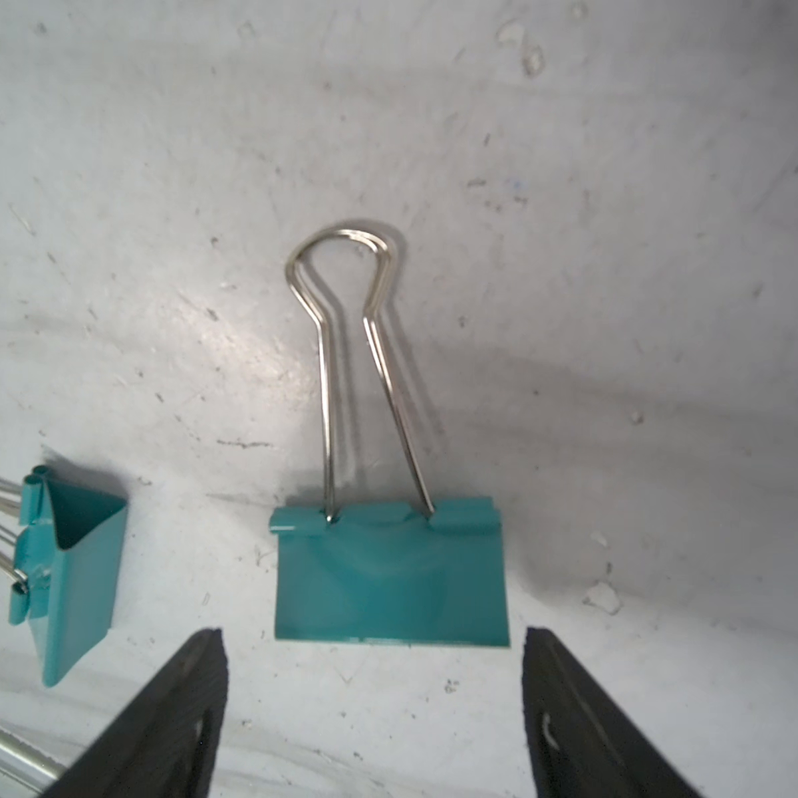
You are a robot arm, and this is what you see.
For a straight-on approach to the teal binder clip seen at x=392, y=572, shift the end effector 0.3 cm right and 1.4 cm up.
The along-axis distance from the fingertips to the teal binder clip seen at x=392, y=572 works out to 0.8 cm.
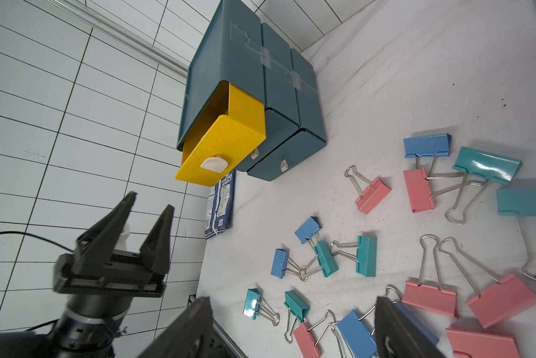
The along-axis distance from the fingertips to the pink binder clip seen at x=435, y=299 works out to 9.8 cm.
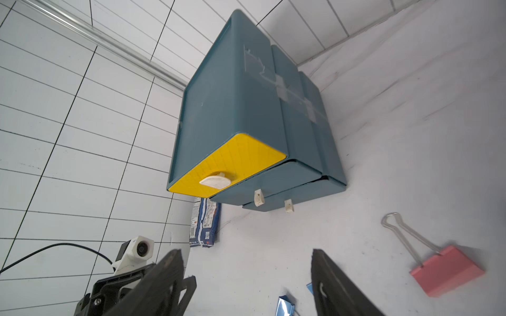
The along-axis distance from the fingertips to the pink binder clip works out to 5.3 cm.
